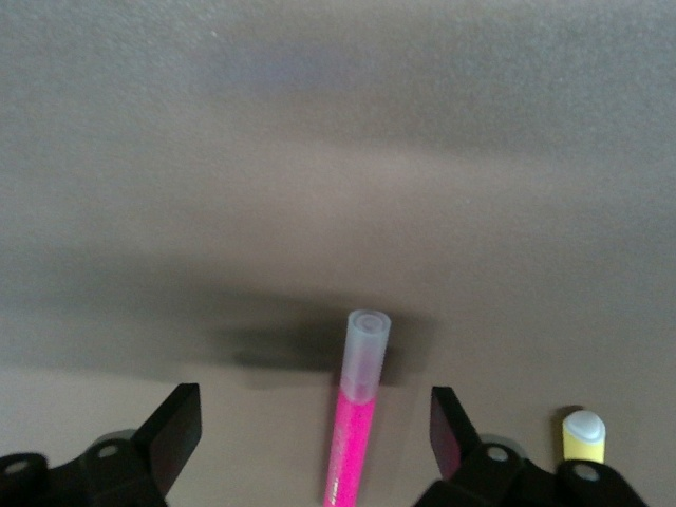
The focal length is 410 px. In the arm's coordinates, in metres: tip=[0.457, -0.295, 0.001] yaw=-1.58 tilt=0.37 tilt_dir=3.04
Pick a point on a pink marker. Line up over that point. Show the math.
Pink marker: at (354, 429)
Spot straight below the gripper: (317, 395)
Error right in the picture ≈ 0.016 m
Error up in the picture ≈ -0.010 m
Picture right, in the arm's axes = (cos(yaw), sin(yaw)) = (cos(-1.58), sin(-1.58)) = (-0.009, -1.000)
Picture up, in the arm's axes = (-sin(yaw), cos(yaw)) = (1.000, -0.009)
Move = error right · picture right + error up · picture up = 0.016 · (-0.009, -1.000) + (-0.010) · (1.000, -0.009) = (-0.010, -0.016) m
Target = tip + move = (0.457, -0.295) + (-0.010, -0.016) = (0.447, -0.311) m
Distance to move = √((-0.010)² + (-0.016)²) = 0.019 m
Lined up before moving (within 0.02 m)? 0.019 < 0.02, so yes
